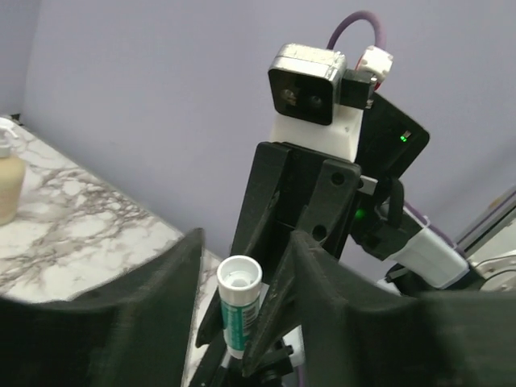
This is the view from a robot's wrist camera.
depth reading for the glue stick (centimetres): 14.2
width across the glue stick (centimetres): 1.7
